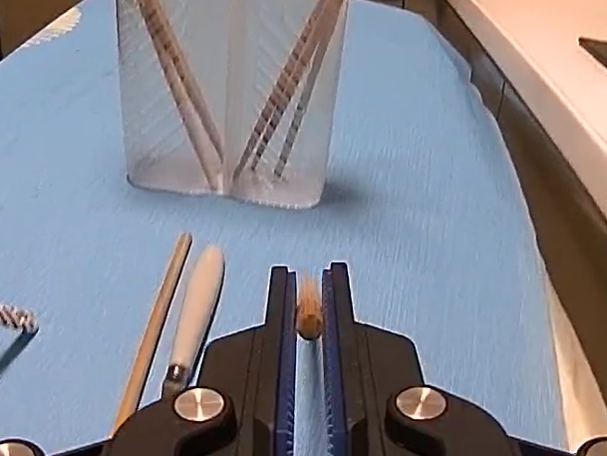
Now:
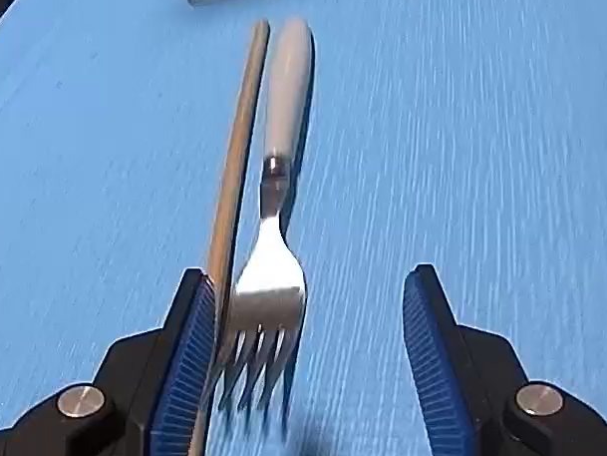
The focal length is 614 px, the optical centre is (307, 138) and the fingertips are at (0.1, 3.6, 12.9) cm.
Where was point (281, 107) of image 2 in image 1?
[190, 324]
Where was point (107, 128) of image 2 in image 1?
[39, 273]
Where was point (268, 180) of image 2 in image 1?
[170, 381]
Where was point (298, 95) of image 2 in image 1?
[204, 316]
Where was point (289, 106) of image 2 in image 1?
[195, 325]
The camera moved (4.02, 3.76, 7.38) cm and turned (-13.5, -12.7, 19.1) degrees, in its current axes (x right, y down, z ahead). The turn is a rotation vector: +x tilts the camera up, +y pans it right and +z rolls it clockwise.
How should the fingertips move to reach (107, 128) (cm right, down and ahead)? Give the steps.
Match in image 1: (39, 273)
Lens distortion: too large to triangulate
Depth ~ 29.3 cm
Right of the camera ~ -10.0 cm
Down from the camera ~ -0.5 cm
Offset = (right, down, depth) - fingertips = (-10.0, -0.5, 29.3) - (0.1, 3.6, 12.9) = (-10.1, -4.1, 16.4) cm
Between the fingers? no
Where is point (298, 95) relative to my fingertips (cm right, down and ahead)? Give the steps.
Match in image 1: (204, 316)
Lens distortion: small
Corrected for the turn = (204, 316) rotated by (13.5, 12.7, -19.1) degrees = (378, 169)
Disparity in x = 378 - 298 = 80 px
Pixels from centre = 378 - 307 = 71 px
Depth = (focal length * move right - pixels from centre * move ahead) / disparity = (614 * 4.02 - 71 * 7.38) / 80 = (2468.28 - 523.98) / 80 = 1944.3 / 80 = 24.3 cm
Right of the camera = (x - centre x) * depth / focal length = (298 - 307) * 24.3 / 614 = -0.4 cm
Down from the camera = (y - centre y) * depth / focal length = (95 - 138) * 24.3 / 614 = -1.7 cm
Offset = (right, down, depth) - fingertips = (-0.4, -1.7, 24.3) - (0.1, 3.6, 12.9) = (-0.5, -5.3, 11.4) cm
Between the fingers? no
